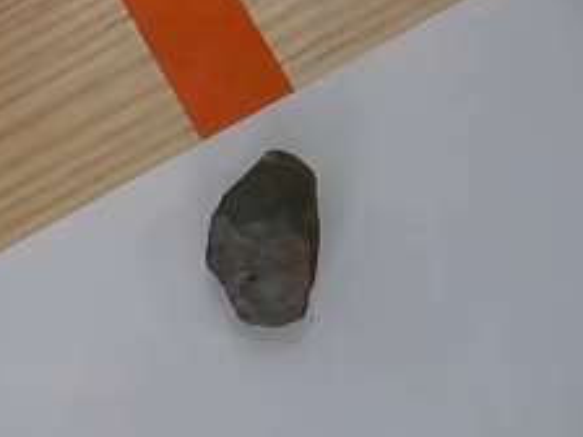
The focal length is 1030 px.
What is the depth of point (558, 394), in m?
0.181
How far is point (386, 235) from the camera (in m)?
0.187
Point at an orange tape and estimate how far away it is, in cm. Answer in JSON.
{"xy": [209, 50], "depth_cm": 19.5}
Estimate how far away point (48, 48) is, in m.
0.195
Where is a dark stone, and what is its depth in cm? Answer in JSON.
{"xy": [261, 235], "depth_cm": 16.1}
